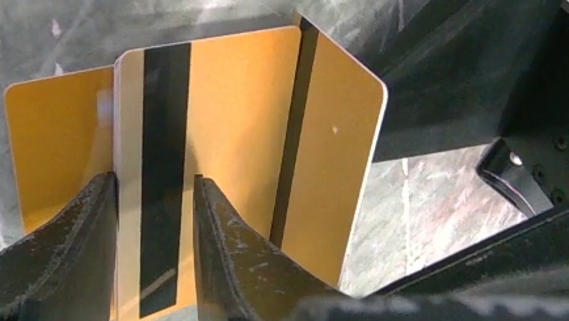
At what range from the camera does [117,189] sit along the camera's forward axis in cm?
14.0

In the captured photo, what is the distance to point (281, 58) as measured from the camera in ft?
0.519

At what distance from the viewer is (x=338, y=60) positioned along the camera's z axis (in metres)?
0.151

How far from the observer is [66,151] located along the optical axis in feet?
0.440

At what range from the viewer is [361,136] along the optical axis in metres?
0.151

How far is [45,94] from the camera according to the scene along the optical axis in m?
0.124

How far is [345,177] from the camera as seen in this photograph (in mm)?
159

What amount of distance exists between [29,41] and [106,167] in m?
0.040

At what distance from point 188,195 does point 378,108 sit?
5.7cm

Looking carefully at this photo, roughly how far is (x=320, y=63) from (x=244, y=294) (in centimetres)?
9.2

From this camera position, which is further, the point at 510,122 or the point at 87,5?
the point at 510,122

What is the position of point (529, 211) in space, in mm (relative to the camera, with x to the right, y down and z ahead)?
(111, 23, 288)

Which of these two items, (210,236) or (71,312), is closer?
(71,312)

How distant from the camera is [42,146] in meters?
0.130

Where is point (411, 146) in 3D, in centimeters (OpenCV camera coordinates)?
(3.9, -0.5, 19.0)

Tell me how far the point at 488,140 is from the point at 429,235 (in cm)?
8.6

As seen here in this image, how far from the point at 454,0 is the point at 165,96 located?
8.2 centimetres

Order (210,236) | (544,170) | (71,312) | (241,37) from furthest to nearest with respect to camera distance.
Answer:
(544,170) > (241,37) > (210,236) > (71,312)

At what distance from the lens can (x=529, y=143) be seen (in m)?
0.194

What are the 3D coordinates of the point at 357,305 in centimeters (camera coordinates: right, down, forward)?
(0.4, 0.9, 3.6)

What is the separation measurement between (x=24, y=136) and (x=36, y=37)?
0.025m

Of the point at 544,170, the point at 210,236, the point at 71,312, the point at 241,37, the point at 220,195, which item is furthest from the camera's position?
the point at 544,170

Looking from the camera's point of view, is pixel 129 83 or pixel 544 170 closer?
pixel 129 83
